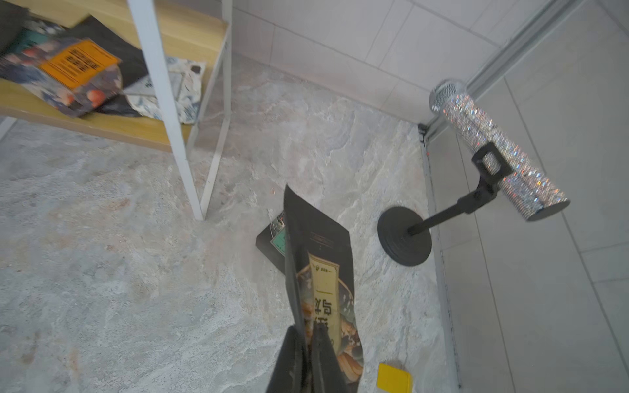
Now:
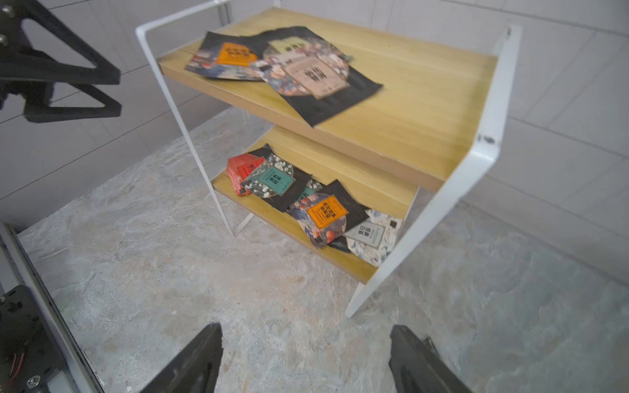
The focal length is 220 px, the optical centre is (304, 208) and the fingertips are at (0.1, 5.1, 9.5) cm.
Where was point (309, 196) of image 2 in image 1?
[39, 46]
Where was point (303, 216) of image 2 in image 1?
[32, 76]
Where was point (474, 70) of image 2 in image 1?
out of view
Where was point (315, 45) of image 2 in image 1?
out of view
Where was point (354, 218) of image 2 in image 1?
[133, 67]
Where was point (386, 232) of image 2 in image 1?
[187, 79]
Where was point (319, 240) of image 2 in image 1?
[76, 106]
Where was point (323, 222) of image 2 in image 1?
[76, 79]
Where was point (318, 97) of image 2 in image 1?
out of view
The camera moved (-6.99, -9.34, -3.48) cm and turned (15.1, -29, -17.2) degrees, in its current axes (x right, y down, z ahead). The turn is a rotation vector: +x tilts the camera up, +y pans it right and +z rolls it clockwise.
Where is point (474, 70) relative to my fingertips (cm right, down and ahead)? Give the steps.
In image 1: out of view, so can't triangulate
Depth by eye: about 20.4 cm
Right of the camera: about 15.7 cm
Down from the camera: about -12.0 cm
Offset = (right, down, depth) - fingertips = (15.7, -12.0, 20.4) - (0.1, 5.1, 9.5) = (15.6, -17.1, 10.9) cm
Is that point where the fingertips would close? no
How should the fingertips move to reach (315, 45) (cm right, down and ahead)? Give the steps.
In image 1: out of view, so can't triangulate
Depth by eye: about 22.8 cm
Right of the camera: about 1.2 cm
Down from the camera: about -15.7 cm
Offset = (right, down, depth) - fingertips = (1.2, -15.7, 22.8) - (0.1, 5.1, 9.5) = (1.1, -20.8, 13.3) cm
Is that point where the fingertips would close? no
